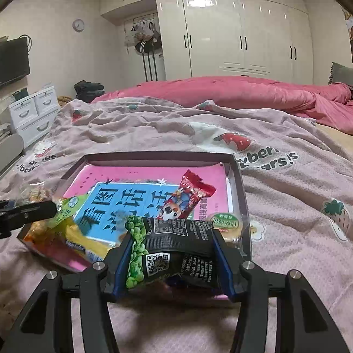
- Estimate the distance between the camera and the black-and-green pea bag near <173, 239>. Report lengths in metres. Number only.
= 0.101
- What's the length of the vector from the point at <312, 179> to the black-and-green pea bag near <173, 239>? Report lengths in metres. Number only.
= 0.248
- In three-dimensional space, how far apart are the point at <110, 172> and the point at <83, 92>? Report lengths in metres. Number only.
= 2.047
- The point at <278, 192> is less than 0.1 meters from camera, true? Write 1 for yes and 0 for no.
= 0
